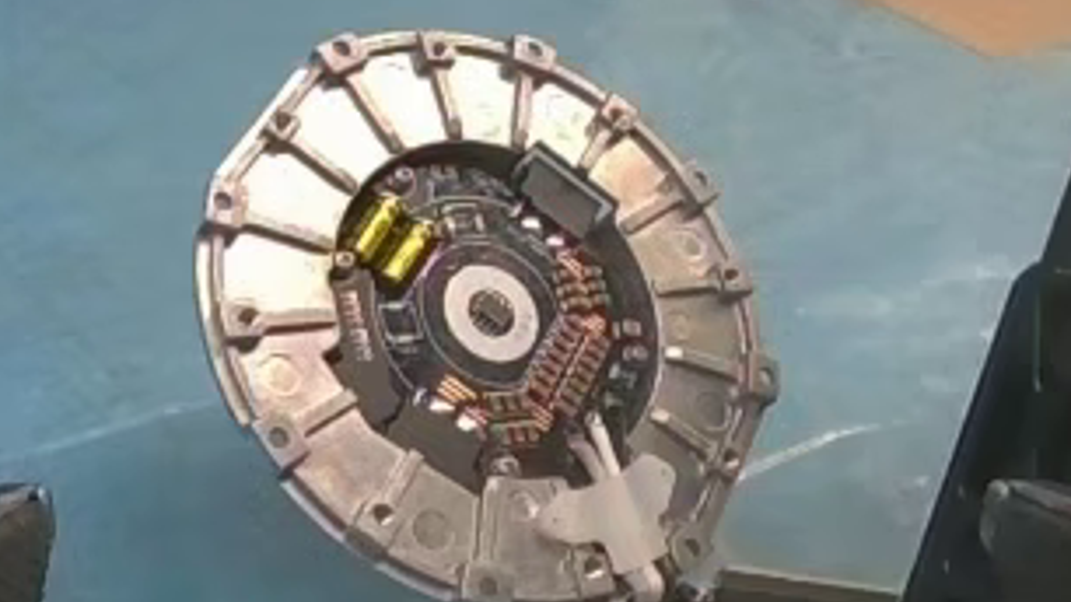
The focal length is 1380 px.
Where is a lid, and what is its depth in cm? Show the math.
Location: (481, 320)
Opposite edges: (249, 129), (719, 517)
Size in the image = sqrt((719 - 249)^2 + (517 - 129)^2) = 609 px
True size: about 9.1 cm
Distance = focal length * true size / size in the image = 1380 * 9.1 / 609 = 20.6 cm
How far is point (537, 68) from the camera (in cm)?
22.3
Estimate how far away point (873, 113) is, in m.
0.501
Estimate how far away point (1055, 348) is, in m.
0.172
